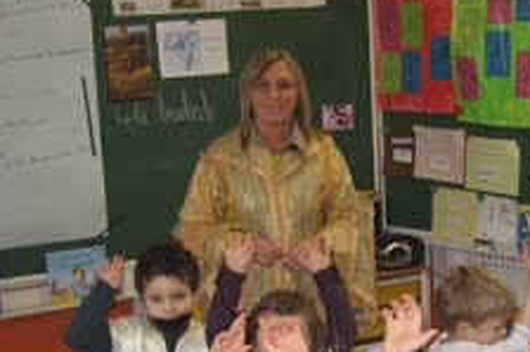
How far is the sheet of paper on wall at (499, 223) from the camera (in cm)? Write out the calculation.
Endpoints: (496, 196), (496, 251)
True size ≈ 22.9 cm
Size in the image = 251 - 196 = 55 px
Focal length ≈ 1220 px
Depth = focal length · true size / size in the image = 1220 · 22.9 / 55 = 508.0 cm
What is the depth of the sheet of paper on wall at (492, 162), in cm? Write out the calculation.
Endpoints: (492, 137), (492, 194)
True size ≈ 23.2 cm
Size in the image = 194 - 137 = 57 px
Depth = focal length · true size / size in the image = 1220 · 23.2 / 57 = 496.6 cm
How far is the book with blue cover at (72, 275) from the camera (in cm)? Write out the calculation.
Endpoints: (45, 257), (107, 257)
True size ≈ 24.4 cm
Size in the image = 107 - 45 = 62 px
Depth = focal length · true size / size in the image = 1220 · 24.4 / 62 = 480.1 cm
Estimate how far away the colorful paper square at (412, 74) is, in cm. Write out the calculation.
Endpoints: (411, 51), (411, 93)
True size ≈ 18.7 cm
Size in the image = 93 - 51 = 42 px
Depth = focal length · true size / size in the image = 1220 · 18.7 / 42 = 543.2 cm
